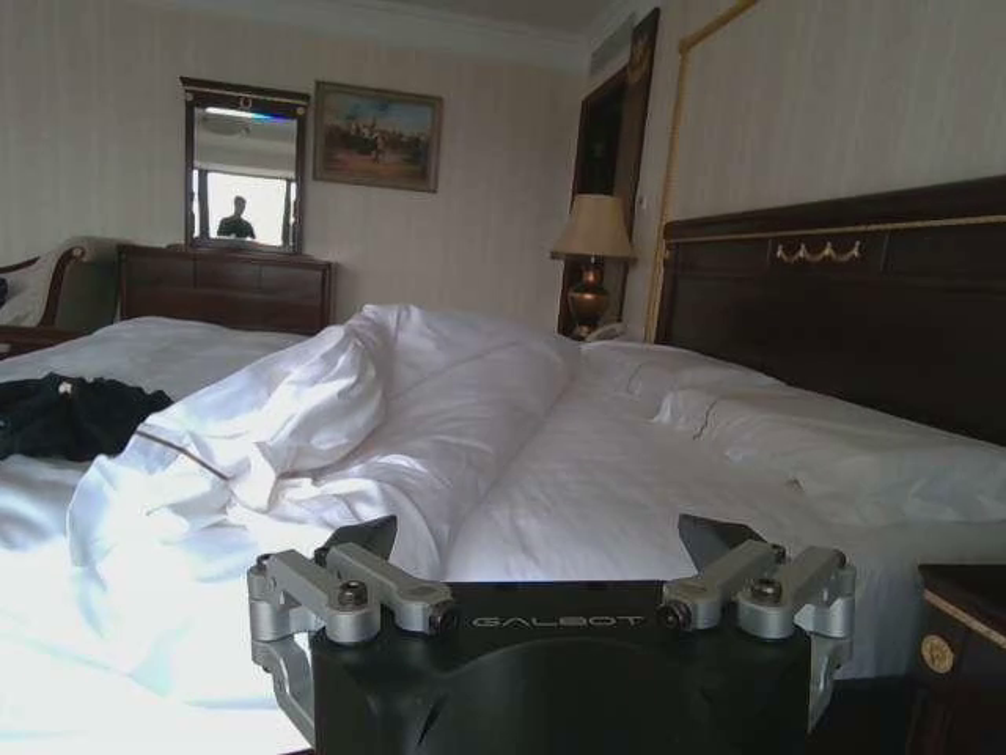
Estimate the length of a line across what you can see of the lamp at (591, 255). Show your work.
Actual span ~ 58.0 cm
Edges: (570, 307), (616, 196)
Span in pixels = sqrt((616 - 570)**2 + (307 - 196)**2) = 120 px
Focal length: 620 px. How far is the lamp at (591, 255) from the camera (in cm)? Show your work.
Depth = focal length * actual span / span in pixels = 620 * 58.0 / 120 = 299.7 cm
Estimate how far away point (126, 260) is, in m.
3.450
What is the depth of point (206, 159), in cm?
382.4
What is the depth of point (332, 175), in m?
4.015
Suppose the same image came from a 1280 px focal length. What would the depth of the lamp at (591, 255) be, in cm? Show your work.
Depth = focal length * actual span / span in pixels = 1280 * 58.0 / 120 = 618.7 cm
